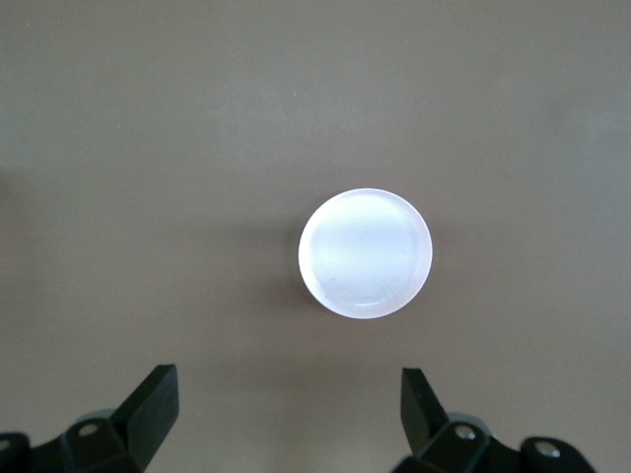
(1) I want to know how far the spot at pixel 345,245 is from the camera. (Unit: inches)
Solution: 21.3 inches
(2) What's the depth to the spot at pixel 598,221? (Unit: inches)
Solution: 21.3 inches
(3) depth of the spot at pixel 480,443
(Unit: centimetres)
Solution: 9.9 centimetres
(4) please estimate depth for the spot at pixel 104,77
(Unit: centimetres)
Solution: 50.3 centimetres
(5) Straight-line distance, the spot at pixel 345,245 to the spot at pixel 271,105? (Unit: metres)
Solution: 0.216 metres
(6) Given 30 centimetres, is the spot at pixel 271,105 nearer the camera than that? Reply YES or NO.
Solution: NO
